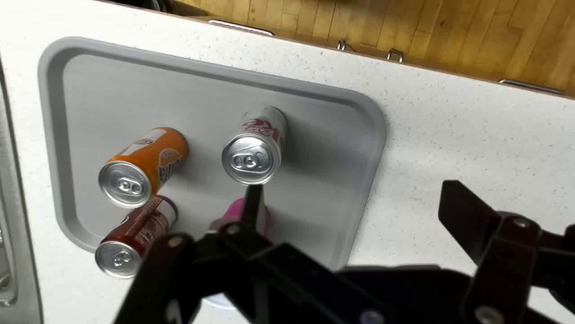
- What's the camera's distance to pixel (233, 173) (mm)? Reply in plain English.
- Close to 314 millimetres.
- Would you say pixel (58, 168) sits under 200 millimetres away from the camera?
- No.
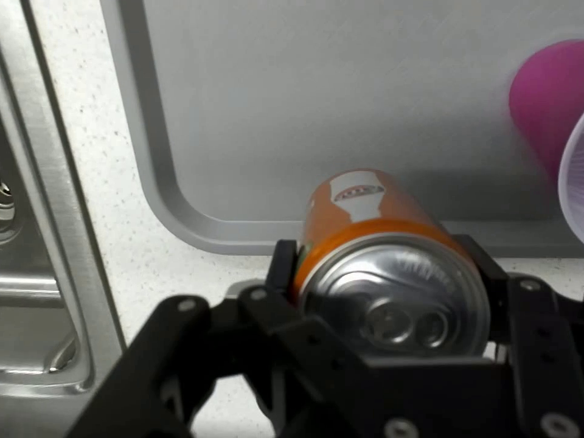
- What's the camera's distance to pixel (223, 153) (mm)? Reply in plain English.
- Close to 305 millimetres.
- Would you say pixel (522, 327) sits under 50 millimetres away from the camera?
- No.
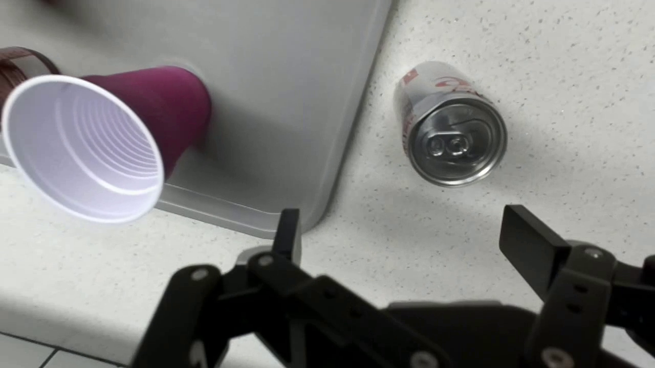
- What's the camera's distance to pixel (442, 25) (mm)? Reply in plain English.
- Close to 275 millimetres.
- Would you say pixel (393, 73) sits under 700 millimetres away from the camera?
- Yes.
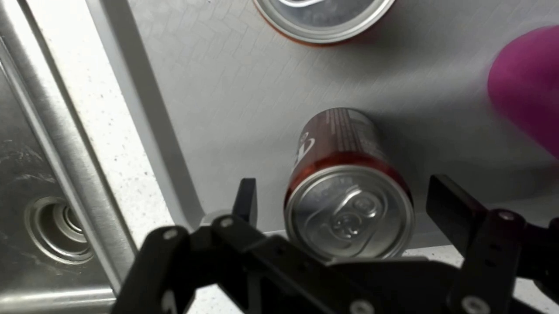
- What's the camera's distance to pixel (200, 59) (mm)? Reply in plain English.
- Close to 222 millimetres.
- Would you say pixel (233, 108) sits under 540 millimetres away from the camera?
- Yes.
